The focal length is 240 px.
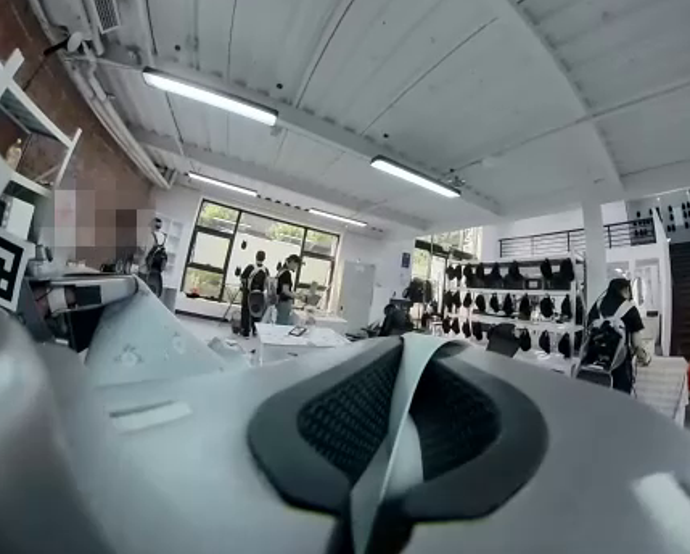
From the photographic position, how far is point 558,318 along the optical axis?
6.801 ft

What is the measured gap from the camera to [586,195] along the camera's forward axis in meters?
2.043

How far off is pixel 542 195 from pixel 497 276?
144.5 centimetres

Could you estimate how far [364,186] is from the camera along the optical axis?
378.2 cm

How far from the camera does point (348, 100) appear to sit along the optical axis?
184.1cm

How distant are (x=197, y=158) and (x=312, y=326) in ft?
10.531

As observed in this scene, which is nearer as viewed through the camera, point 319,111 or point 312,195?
point 319,111

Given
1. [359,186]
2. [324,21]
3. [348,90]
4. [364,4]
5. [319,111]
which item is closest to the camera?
[364,4]

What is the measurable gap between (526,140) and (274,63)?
97.26 inches

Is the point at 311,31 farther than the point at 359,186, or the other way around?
the point at 359,186

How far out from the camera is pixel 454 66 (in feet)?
3.836

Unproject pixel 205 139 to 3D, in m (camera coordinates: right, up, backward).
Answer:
(-2.141, 1.845, -3.087)

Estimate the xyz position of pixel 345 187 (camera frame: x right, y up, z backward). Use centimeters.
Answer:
(-4.0, 150.8, -399.5)

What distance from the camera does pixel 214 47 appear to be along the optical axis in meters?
1.429

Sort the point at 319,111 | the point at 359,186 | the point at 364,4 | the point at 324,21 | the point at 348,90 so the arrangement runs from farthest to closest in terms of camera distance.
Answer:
the point at 359,186 > the point at 319,111 > the point at 348,90 > the point at 324,21 > the point at 364,4

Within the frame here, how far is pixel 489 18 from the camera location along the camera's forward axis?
72.2 cm

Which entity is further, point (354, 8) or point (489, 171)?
point (489, 171)

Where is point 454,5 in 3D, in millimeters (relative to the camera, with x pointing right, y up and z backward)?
(519, 1508, -734)

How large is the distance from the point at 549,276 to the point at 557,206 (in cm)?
117.9

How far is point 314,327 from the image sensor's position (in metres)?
2.574

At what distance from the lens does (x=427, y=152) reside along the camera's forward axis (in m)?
2.377

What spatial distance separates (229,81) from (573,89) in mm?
2907

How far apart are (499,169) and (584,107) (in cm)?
146.4
